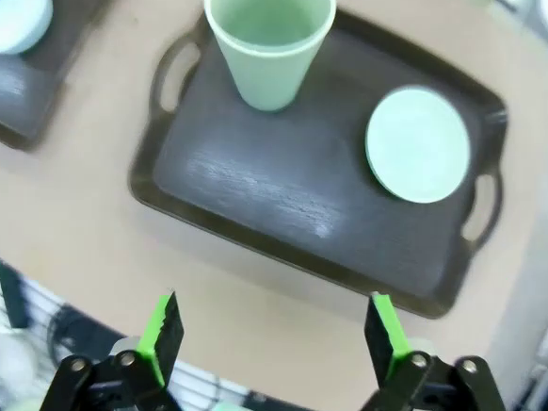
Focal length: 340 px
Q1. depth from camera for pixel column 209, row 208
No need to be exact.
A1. 14 inches

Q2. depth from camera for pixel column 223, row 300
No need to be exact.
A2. 15 inches

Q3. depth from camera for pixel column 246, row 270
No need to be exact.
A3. 15 inches

